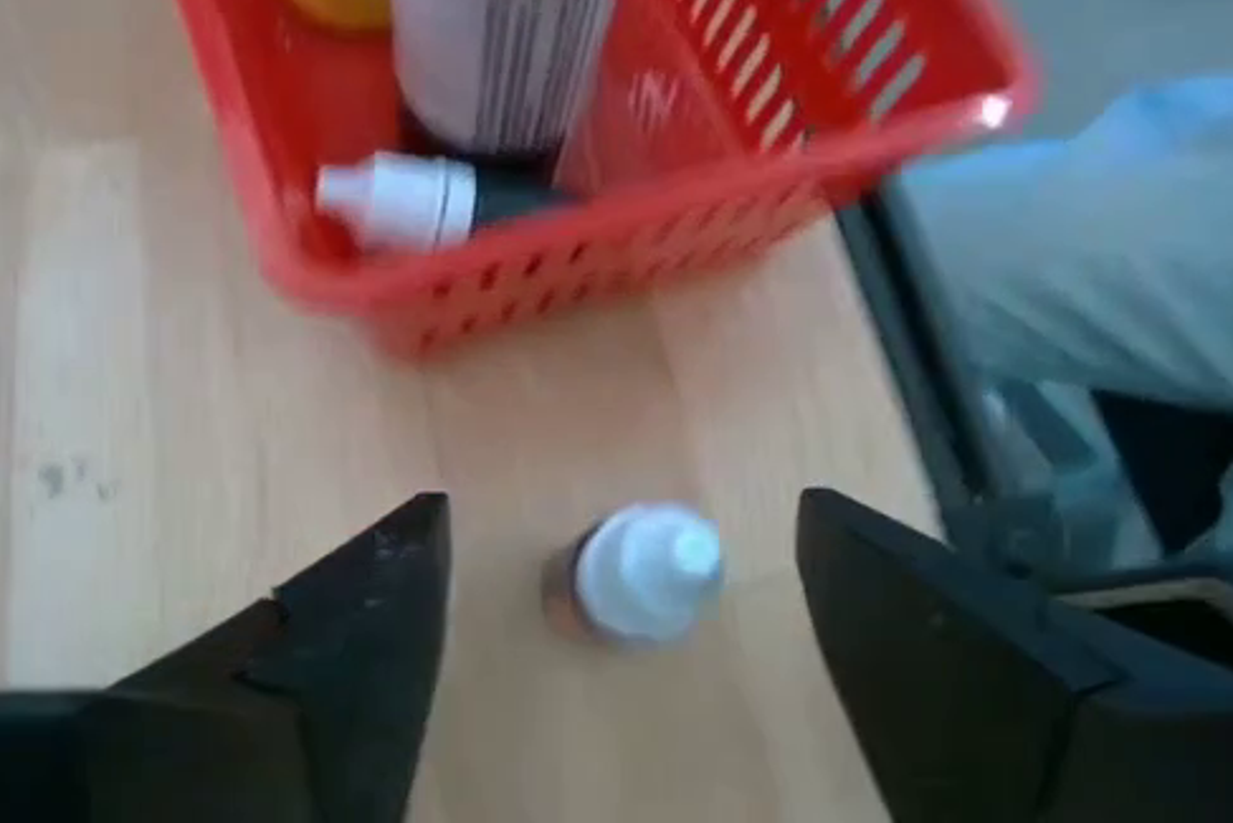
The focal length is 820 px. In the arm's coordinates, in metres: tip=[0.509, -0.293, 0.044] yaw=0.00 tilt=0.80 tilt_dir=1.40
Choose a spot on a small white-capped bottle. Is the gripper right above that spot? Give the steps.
Small white-capped bottle: at (639, 576)
Spot straight below the gripper: (619, 518)
Gap right in the picture ≈ 0.001 m
Gap up in the picture ≈ -0.009 m
Picture right, in the arm's axes = (cos(yaw), sin(yaw)) = (cos(0.00), sin(0.00)) = (1.000, 0.000)
Picture up, in the arm's axes = (-sin(yaw), cos(yaw)) = (0.000, 1.000)
Move = gap right · picture right + gap up · picture up = 0.001 · (1.000, 0.000) + (-0.009) · (0.000, 1.000) = (0.001, -0.009) m
Goal = tip + move = (0.509, -0.293) + (0.001, -0.009) = (0.510, -0.302) m
Length of the move = √(0.001² + (-0.009)²) = 0.009 m
Lined up (within 0.02 m)? 0.009 < 0.02, so yes
